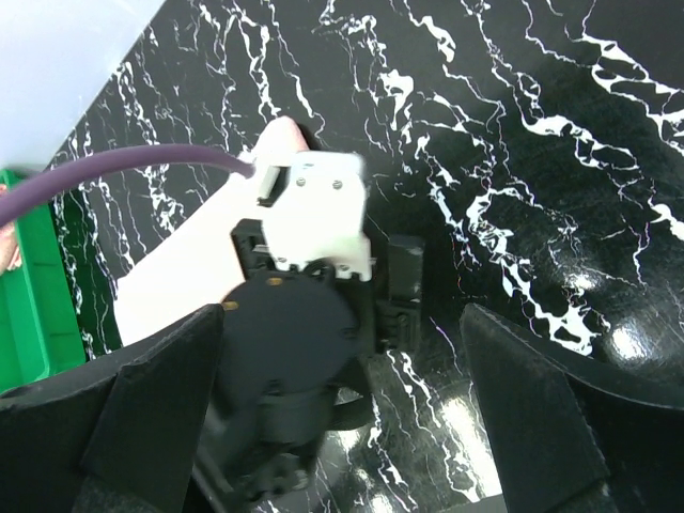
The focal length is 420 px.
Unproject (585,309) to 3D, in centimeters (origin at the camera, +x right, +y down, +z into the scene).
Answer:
(17.4, 3.5, 30.3)

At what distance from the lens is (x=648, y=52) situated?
11.29 inches

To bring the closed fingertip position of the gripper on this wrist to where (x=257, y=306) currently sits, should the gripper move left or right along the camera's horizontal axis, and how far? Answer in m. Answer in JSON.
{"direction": "left", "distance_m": 0.034}

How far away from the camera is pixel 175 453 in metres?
0.11

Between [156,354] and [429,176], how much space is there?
309mm

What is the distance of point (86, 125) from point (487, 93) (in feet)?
2.11

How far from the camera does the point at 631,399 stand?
6.7 centimetres

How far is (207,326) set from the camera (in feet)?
0.44

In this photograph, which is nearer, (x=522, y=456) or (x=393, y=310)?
(x=522, y=456)

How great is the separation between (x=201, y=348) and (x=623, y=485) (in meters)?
0.11

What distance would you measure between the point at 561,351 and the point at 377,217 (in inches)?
11.86

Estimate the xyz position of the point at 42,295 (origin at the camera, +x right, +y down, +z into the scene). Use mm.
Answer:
(-470, 53, 639)

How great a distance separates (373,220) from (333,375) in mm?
252

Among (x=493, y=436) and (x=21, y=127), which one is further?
(x=21, y=127)

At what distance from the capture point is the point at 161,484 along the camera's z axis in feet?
0.33

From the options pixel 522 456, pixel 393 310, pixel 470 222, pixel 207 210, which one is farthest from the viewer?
pixel 207 210

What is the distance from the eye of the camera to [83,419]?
71mm

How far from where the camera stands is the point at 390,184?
0.39m

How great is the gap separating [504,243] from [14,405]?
0.32 metres

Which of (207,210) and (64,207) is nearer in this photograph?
(207,210)

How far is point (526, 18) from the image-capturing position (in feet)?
1.08

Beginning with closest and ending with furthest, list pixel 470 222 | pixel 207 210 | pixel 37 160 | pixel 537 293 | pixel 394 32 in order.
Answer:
pixel 537 293 → pixel 470 222 → pixel 394 32 → pixel 207 210 → pixel 37 160

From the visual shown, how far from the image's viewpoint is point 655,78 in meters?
0.28

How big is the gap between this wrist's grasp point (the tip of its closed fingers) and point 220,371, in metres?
0.05

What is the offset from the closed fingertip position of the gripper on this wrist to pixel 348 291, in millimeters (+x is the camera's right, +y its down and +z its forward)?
(3, -1, 101)

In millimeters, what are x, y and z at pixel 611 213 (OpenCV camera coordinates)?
(189, -34, 295)

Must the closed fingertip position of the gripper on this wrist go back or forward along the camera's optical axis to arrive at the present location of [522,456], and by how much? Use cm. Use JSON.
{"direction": "back", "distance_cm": 4.8}
